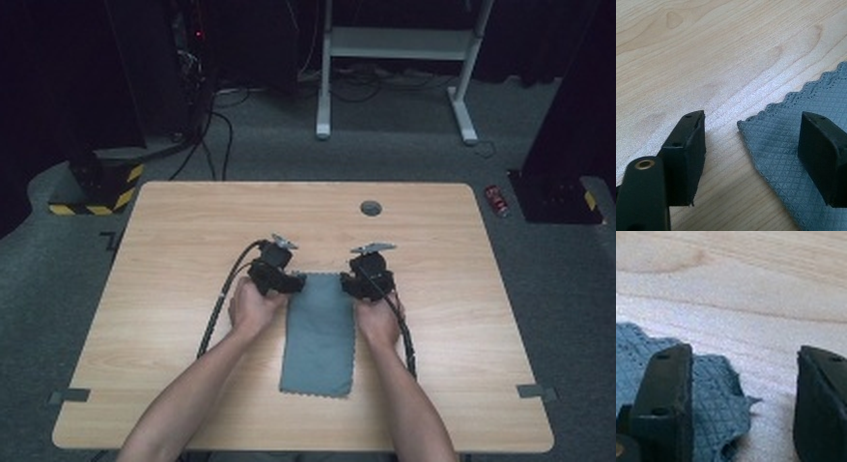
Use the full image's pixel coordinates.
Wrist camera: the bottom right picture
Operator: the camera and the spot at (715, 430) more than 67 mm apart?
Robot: yes
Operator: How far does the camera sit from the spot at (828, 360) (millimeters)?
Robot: approx. 89 mm
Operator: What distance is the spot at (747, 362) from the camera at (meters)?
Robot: approx. 0.120 m
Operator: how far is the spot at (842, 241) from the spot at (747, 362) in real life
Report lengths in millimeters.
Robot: approx. 51 mm
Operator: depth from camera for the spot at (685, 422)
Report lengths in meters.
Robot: approx. 0.077 m
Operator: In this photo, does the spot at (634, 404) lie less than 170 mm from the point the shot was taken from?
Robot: yes
